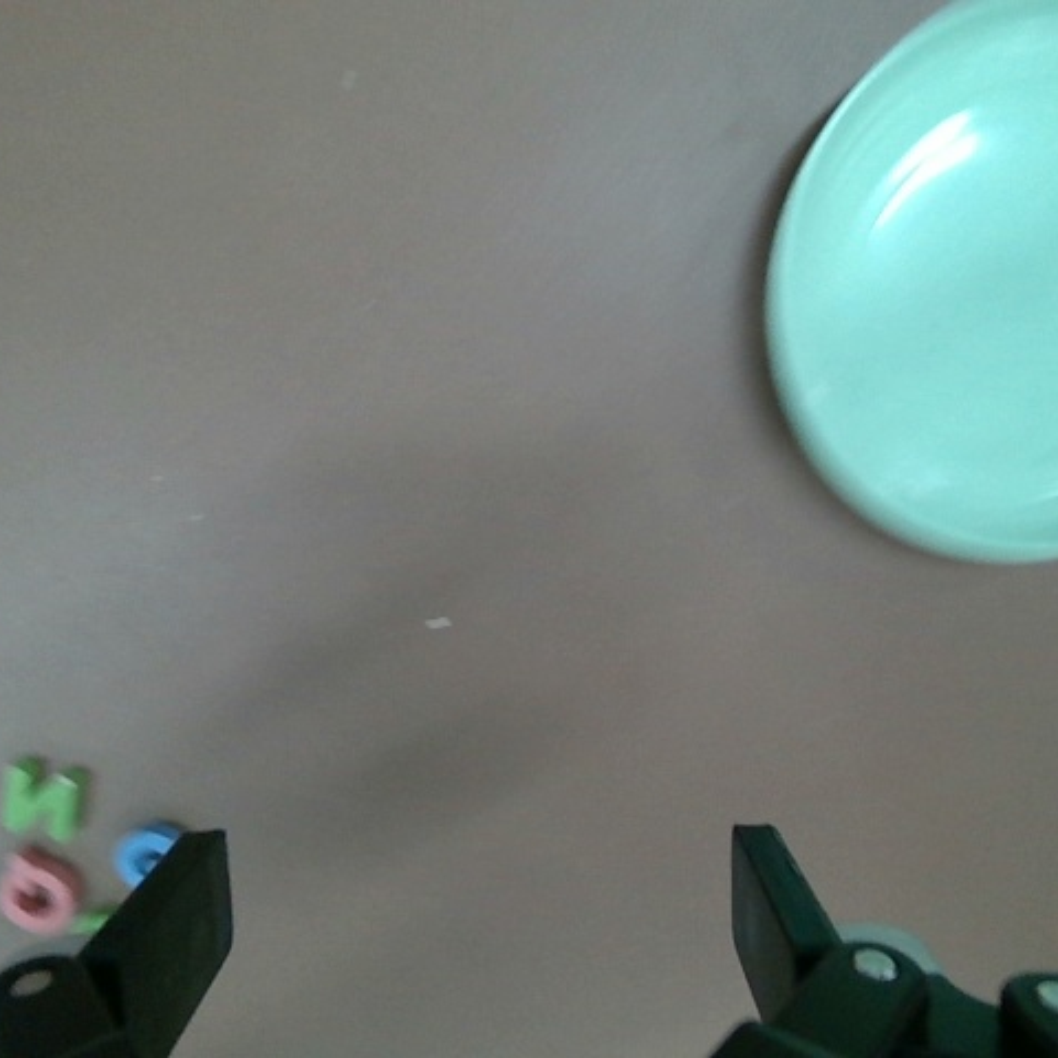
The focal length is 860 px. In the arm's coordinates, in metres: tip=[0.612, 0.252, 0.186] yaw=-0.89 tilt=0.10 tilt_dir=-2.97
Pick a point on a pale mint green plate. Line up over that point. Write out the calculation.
Pale mint green plate: at (1003, 281)
Going straight down, the gripper lands at: (527, 584)
Offset right in the image ~ 0.182 m
Offset up in the image ~ 0.119 m
Image right, in the arm's axes = (cos(yaw), sin(yaw)) = (cos(-0.89), sin(-0.89)) = (0.629, -0.777)
Image up, in the arm's axes = (-sin(yaw), cos(yaw)) = (0.777, 0.629)
Move = offset right * image right + offset up * image up = 0.182 * (0.629, -0.777) + 0.119 * (0.777, 0.629) = (0.207, -0.067) m
Goal = tip + move = (0.612, 0.252) + (0.207, -0.067) = (0.819, 0.185) m
Length of the move = sqrt(0.207**2 + (-0.067)**2) = 0.218 m
Lined up before the move (within 0.02 m)? 0.218 >= 0.02, so no
